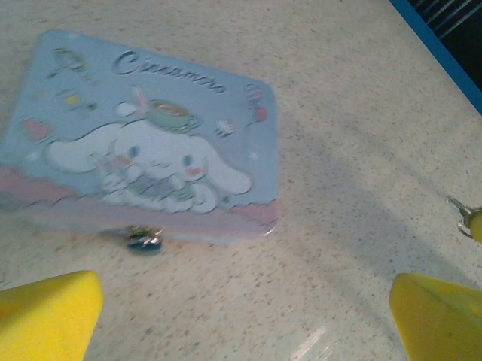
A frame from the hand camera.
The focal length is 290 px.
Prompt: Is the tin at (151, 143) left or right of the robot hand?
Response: left

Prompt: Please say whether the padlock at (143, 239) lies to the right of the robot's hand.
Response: no

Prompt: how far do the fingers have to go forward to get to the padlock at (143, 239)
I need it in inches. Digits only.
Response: 4.3

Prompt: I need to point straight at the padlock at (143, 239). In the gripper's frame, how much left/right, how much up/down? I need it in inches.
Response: left 3.1; down 2.7

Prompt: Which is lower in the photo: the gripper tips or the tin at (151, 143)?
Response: the gripper tips

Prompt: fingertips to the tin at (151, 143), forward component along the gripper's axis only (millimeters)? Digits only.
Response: 116

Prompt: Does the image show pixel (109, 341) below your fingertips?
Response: yes

